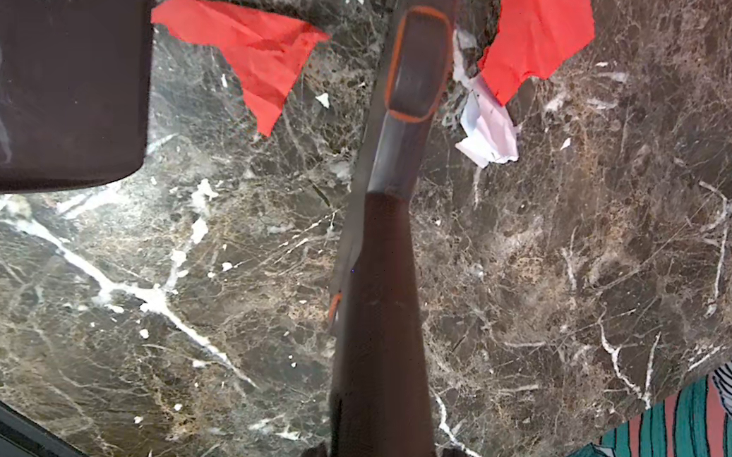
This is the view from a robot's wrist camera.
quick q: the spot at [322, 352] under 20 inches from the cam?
Yes
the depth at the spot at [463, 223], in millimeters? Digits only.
320
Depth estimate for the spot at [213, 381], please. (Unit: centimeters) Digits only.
33.5
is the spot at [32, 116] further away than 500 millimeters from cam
No
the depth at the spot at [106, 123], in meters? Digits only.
0.230
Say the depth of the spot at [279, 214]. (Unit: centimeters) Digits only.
28.2
